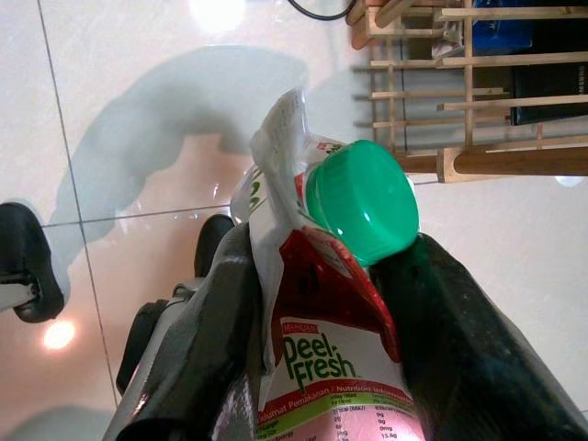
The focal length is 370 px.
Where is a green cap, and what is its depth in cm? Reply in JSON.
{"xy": [360, 197], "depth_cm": 7.2}
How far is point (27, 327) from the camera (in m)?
0.608
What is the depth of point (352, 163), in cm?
7.4
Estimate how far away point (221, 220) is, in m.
0.627
